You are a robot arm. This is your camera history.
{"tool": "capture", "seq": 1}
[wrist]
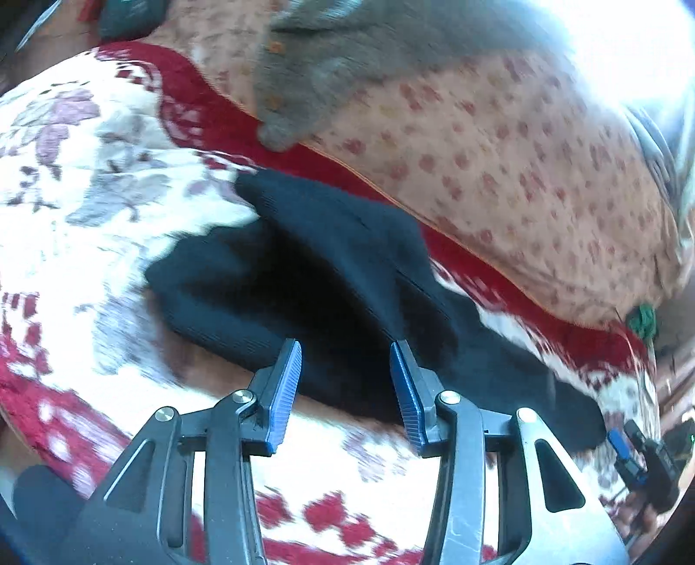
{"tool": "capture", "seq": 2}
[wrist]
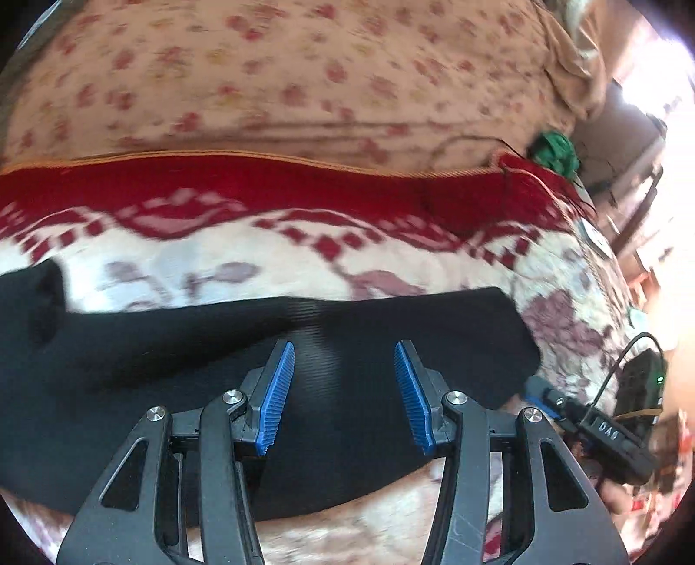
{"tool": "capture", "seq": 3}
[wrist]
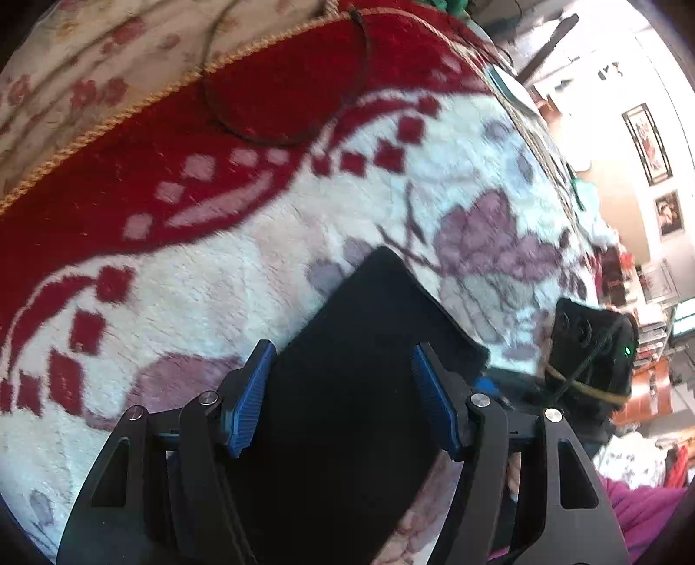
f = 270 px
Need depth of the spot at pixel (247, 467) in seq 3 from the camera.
about 9.4 cm
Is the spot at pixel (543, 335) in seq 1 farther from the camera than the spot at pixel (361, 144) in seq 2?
yep
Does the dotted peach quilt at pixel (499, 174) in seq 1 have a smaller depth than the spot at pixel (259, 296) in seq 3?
nope
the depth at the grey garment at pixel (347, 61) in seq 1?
about 29.0 cm
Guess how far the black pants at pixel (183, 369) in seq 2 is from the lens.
about 11.7 cm
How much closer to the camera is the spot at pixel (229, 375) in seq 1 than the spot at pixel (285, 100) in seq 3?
2.8 cm
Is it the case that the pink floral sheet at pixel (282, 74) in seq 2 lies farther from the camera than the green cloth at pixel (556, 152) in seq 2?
nope
